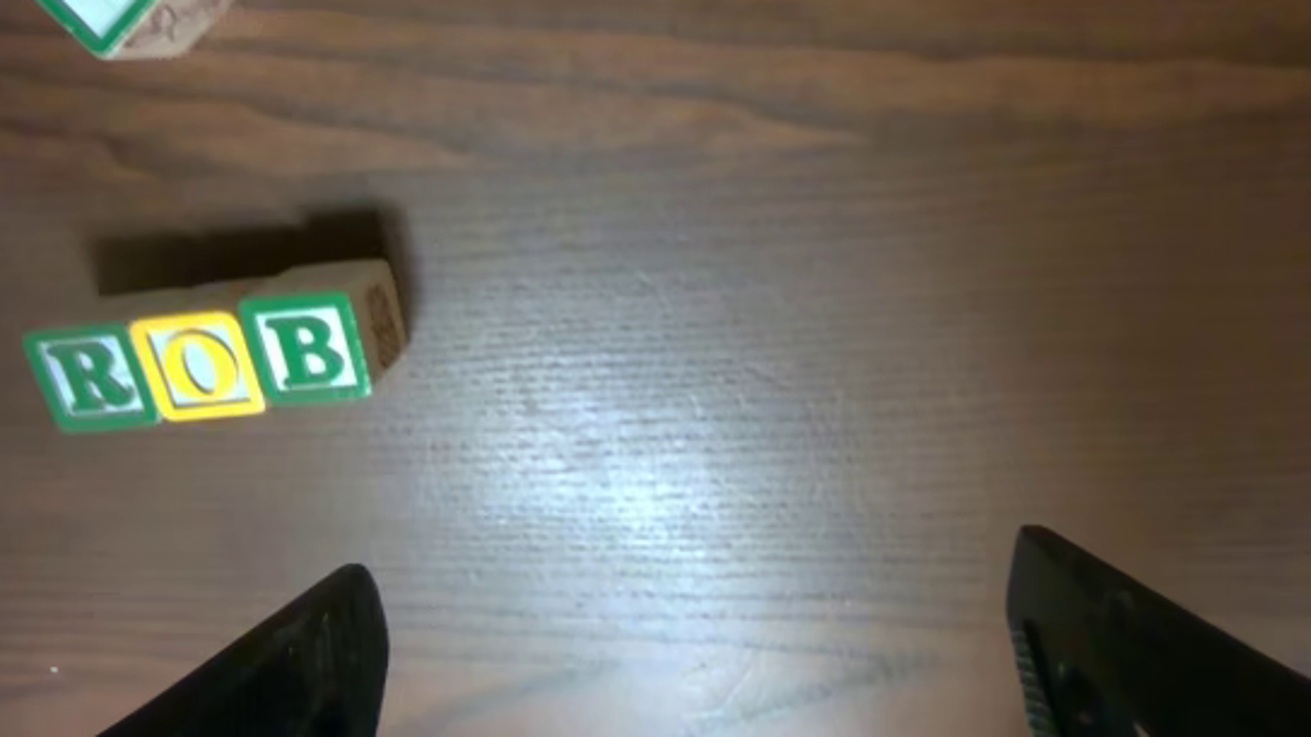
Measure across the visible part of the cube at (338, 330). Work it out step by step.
True size ≈ 4.0 cm
Edges: (251, 349), (401, 317)
Size in pixels = √((401 - 251)² + (349 - 317)²) = 153 px
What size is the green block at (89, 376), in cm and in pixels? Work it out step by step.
True size ≈ 2.9 cm
Edges: (71, 328), (109, 429)
Size in pixels = √((109 - 71)² + (429 - 328)²) = 108 px
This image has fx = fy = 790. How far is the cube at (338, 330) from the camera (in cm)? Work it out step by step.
Distance = focal length · true size / size in pixels = 790 · 4.0 / 153 = 20.7 cm
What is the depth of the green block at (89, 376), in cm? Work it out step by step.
Distance = focal length · true size / size in pixels = 790 · 2.9 / 108 = 21.2 cm
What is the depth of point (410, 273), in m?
0.227
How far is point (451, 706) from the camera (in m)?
0.286
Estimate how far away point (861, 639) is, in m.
0.270
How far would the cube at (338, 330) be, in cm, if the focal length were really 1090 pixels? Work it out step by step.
Distance = focal length · true size / size in pixels = 1090 · 4.0 / 153 = 28.5 cm
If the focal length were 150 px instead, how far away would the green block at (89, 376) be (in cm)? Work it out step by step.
Distance = focal length · true size / size in pixels = 150 · 2.9 / 108 = 4.0 cm
